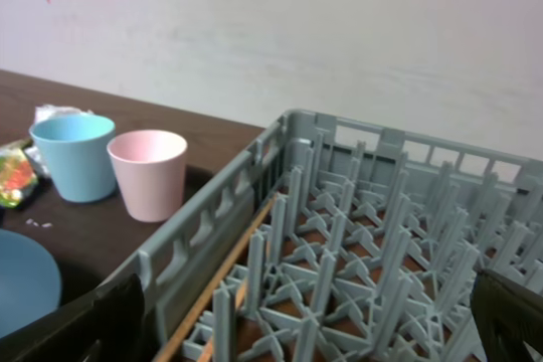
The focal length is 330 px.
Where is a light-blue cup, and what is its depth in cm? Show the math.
Location: (81, 131)
Edge pixels: (71, 116), (73, 201)
Apparent span = sqrt((73 - 71)**2 + (201 - 116)**2) = 85 px
Actual span ~ 9.9 cm
Depth = focal length * actual span / apparent span = 330 * 9.9 / 85 = 38.4 cm
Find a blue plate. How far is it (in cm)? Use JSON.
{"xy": [23, 276], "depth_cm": 24.7}
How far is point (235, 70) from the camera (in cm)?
61.1
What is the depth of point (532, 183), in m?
0.42
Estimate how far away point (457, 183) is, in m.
0.44
